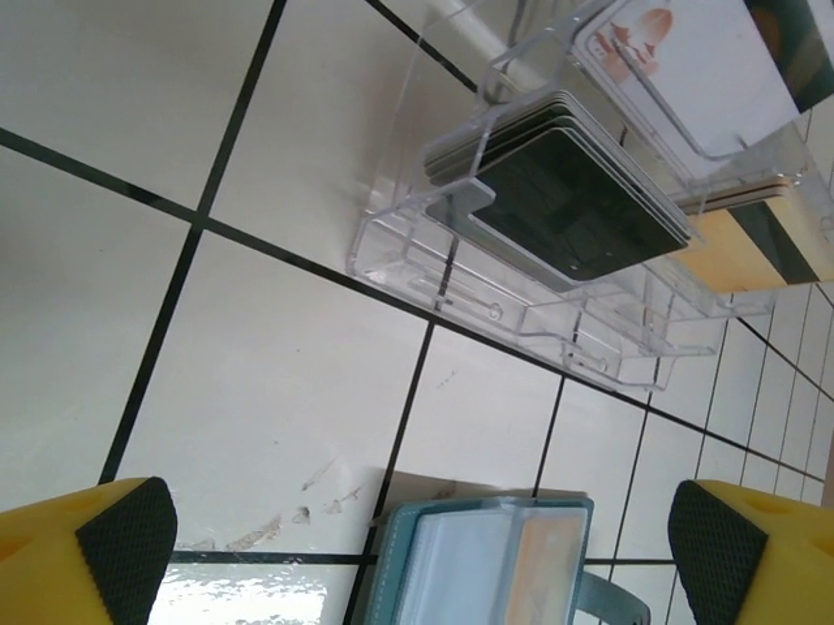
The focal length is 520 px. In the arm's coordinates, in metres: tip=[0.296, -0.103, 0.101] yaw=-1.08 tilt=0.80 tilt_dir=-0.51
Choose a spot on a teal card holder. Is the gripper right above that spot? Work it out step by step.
Teal card holder: at (477, 568)
Spot straight below the gripper: (231, 409)
Offset right in the picture ≈ 0.098 m
Offset up in the picture ≈ -0.083 m
Picture right, in the arm's axes = (cos(yaw), sin(yaw)) = (cos(-1.08), sin(-1.08)) = (0.471, -0.882)
Picture up, in the arm's axes = (-sin(yaw), cos(yaw)) = (0.882, 0.471)
Move = offset right × picture right + offset up × picture up = 0.098 × (0.471, -0.882) + (-0.083) × (0.882, 0.471) = (-0.027, -0.126) m
Target = tip + move = (0.296, -0.103) + (-0.027, -0.126) = (0.269, -0.229) m
Length of the move = √((-0.027)² + (-0.126)²) = 0.129 m
Lined up (within 0.02 m)? 0.129 ≥ 0.02, so no
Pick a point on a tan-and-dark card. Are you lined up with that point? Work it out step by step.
Tan-and-dark card: at (756, 241)
Spot straight below the gripper: (231, 409)
Offset right in the picture ≈ 0.188 m
Offset up in the picture ≈ 0.057 m
Picture right, in the arm's axes = (cos(yaw), sin(yaw)) = (cos(-1.08), sin(-1.08)) = (0.471, -0.882)
Picture up, in the arm's axes = (-sin(yaw), cos(yaw)) = (0.882, 0.471)
Move = offset right × picture right + offset up × picture up = 0.188 × (0.471, -0.882) + 0.057 × (0.882, 0.471) = (0.139, -0.139) m
Target = tip + move = (0.296, -0.103) + (0.139, -0.139) = (0.435, -0.242) m
Length of the move = √(0.139² + (-0.139)²) = 0.197 m
Lined up (within 0.02 m)? 0.197 ≥ 0.02, so no
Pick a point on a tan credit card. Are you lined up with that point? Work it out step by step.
Tan credit card: at (545, 585)
Spot straight below the gripper: (231, 409)
Offset right in the picture ≈ 0.153 m
Offset up in the picture ≈ -0.113 m
Picture right, in the arm's axes = (cos(yaw), sin(yaw)) = (cos(-1.08), sin(-1.08)) = (0.471, -0.882)
Picture up, in the arm's axes = (-sin(yaw), cos(yaw)) = (0.882, 0.471)
Move = offset right × picture right + offset up × picture up = 0.153 × (0.471, -0.882) + (-0.113) × (0.882, 0.471) = (-0.028, -0.188) m
Target = tip + move = (0.296, -0.103) + (-0.028, -0.188) = (0.268, -0.291) m
Length of the move = √((-0.028)² + (-0.188)²) = 0.190 m
Lined up (within 0.02 m)? 0.190 ≥ 0.02, so no
